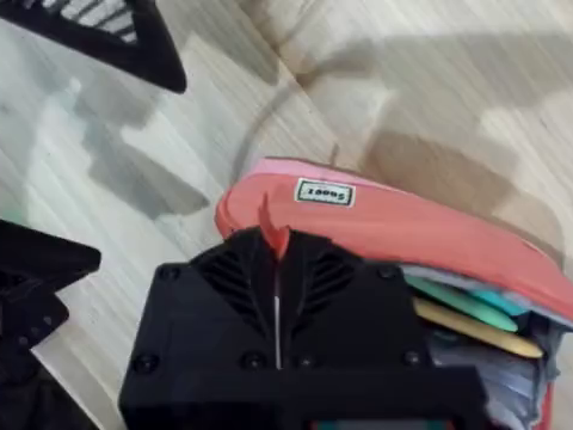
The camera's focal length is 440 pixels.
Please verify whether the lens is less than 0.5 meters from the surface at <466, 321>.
yes
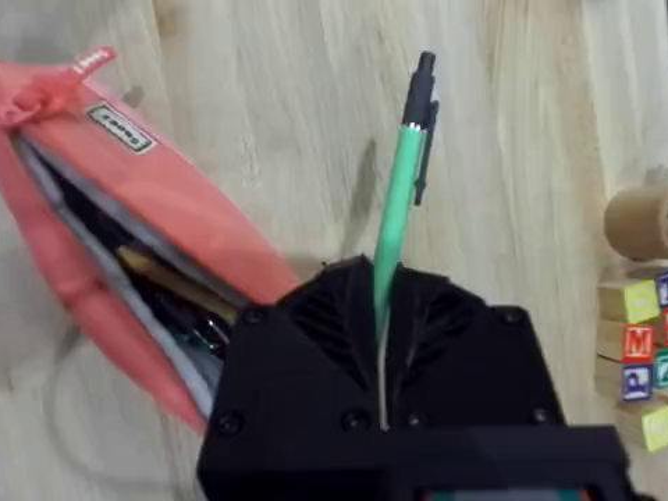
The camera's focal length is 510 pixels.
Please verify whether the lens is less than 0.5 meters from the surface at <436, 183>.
yes
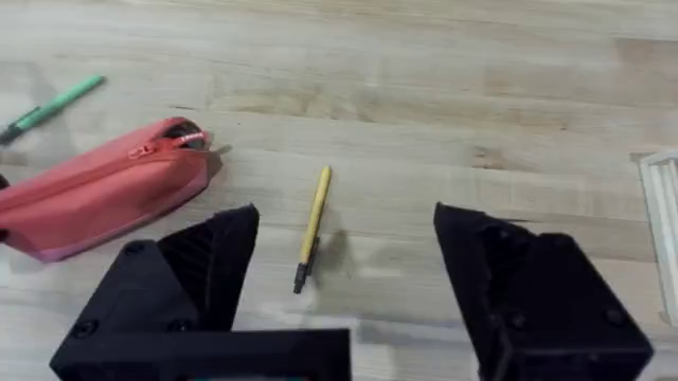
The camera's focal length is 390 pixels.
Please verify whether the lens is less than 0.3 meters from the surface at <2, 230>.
no
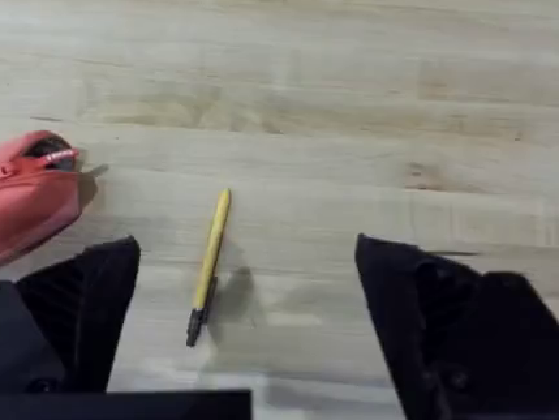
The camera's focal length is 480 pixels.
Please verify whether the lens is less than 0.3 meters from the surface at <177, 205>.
no
